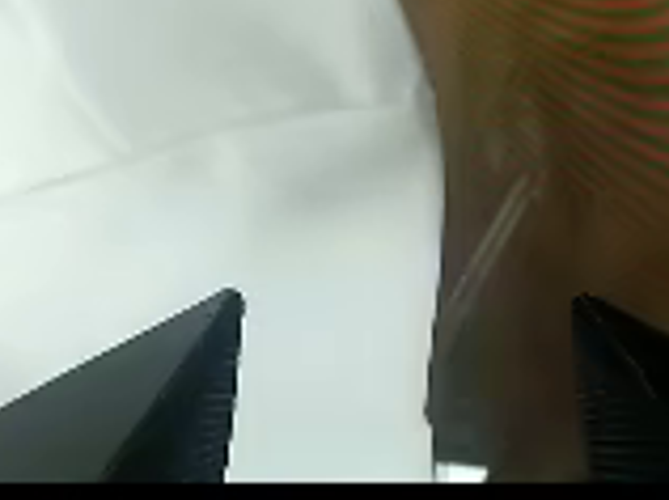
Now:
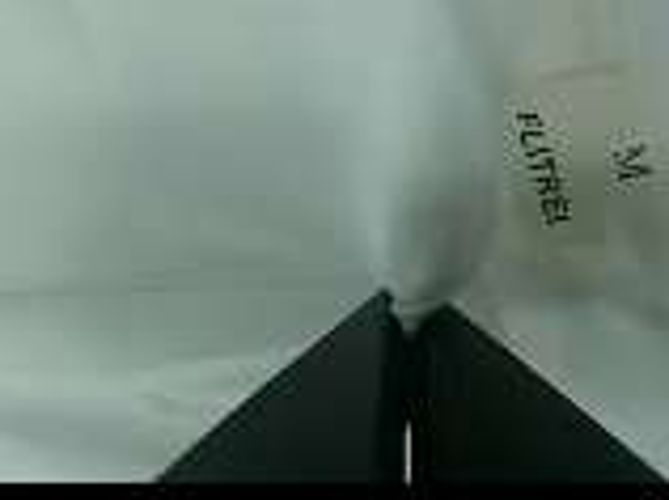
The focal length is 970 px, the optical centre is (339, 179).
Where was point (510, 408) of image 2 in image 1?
on the gripper
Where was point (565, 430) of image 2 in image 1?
on the gripper
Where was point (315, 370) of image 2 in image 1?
on the gripper
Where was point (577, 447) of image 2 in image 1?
on the gripper
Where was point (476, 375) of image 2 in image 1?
on the gripper
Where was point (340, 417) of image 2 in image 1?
on the gripper
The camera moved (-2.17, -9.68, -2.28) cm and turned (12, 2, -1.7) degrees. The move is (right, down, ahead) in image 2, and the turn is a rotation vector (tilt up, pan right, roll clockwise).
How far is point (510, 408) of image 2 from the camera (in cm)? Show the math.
Same point in image 1: it moves with the camera, so can't triangulate
Depth by eye ≈ 11.8 cm
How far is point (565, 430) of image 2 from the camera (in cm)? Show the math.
Same point in image 1: it moves with the camera, so can't triangulate
Depth by eye ≈ 11.3 cm
